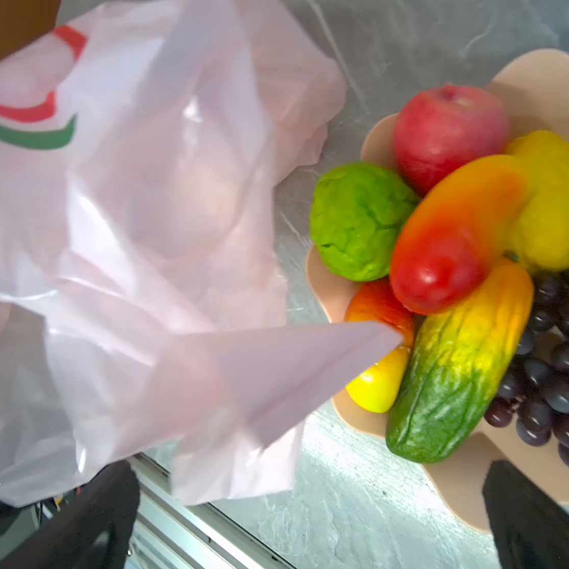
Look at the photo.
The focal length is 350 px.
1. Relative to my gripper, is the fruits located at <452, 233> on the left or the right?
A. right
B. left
A
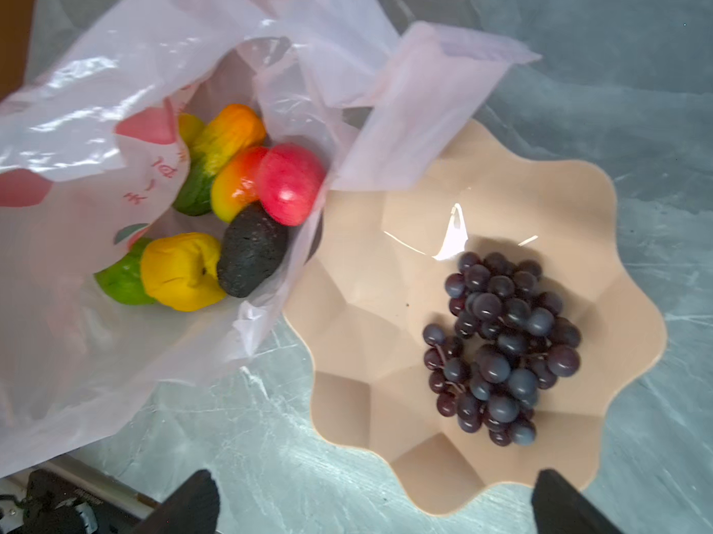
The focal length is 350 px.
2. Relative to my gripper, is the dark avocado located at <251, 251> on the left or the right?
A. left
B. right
A
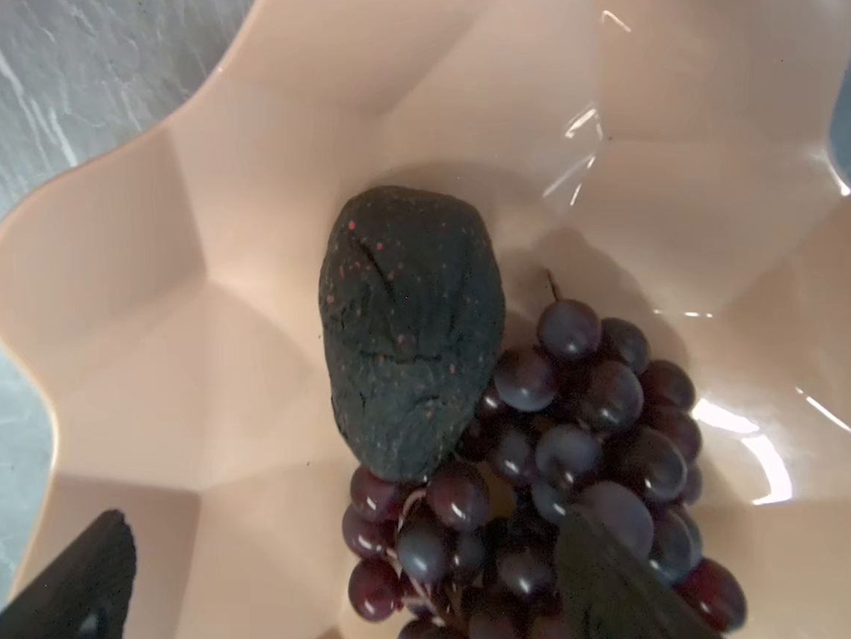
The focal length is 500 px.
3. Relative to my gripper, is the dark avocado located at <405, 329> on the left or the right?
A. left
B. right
B
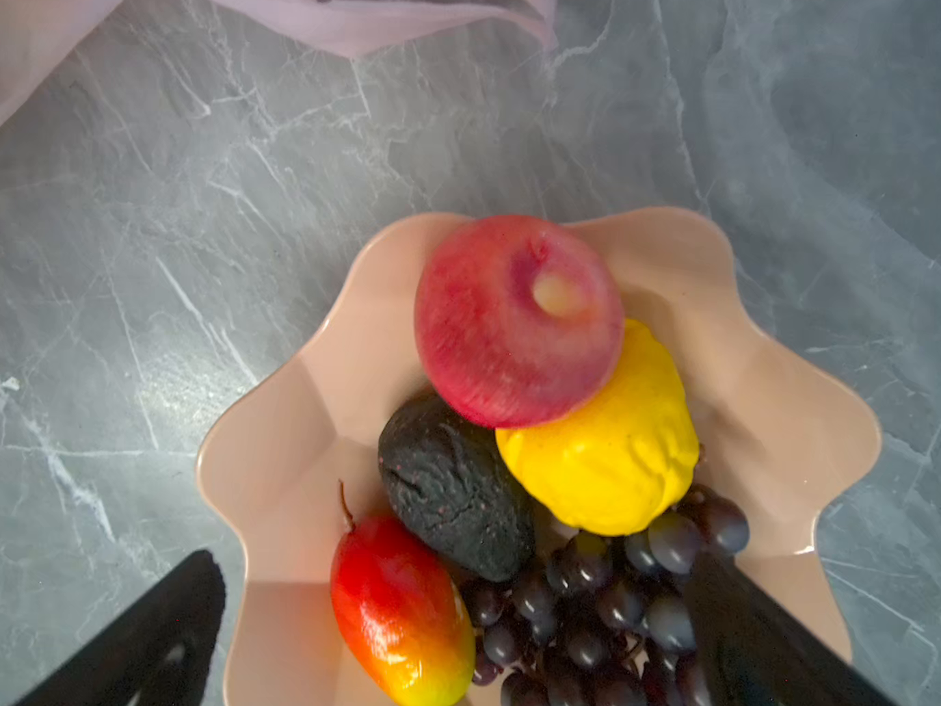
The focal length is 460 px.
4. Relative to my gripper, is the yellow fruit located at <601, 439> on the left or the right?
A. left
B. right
B
